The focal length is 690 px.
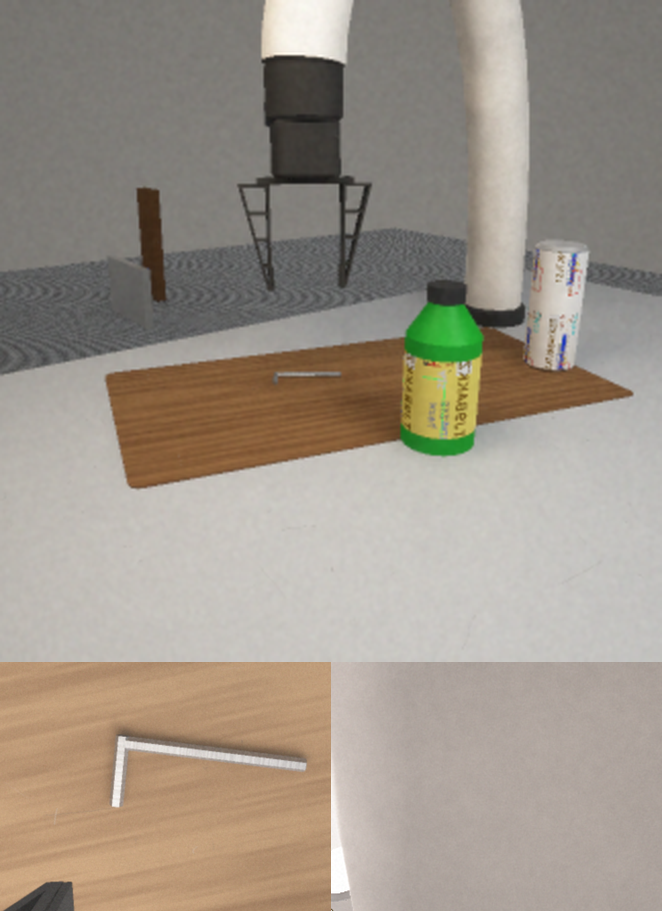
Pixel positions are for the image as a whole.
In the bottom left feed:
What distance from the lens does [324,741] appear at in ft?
0.817

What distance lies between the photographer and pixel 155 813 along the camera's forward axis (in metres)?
0.258

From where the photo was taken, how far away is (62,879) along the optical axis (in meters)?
0.266

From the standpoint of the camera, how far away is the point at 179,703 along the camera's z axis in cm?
24.8

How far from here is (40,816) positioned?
0.855ft

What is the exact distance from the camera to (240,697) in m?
0.247

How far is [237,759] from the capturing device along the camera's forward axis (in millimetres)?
248

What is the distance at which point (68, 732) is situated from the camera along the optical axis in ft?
0.828
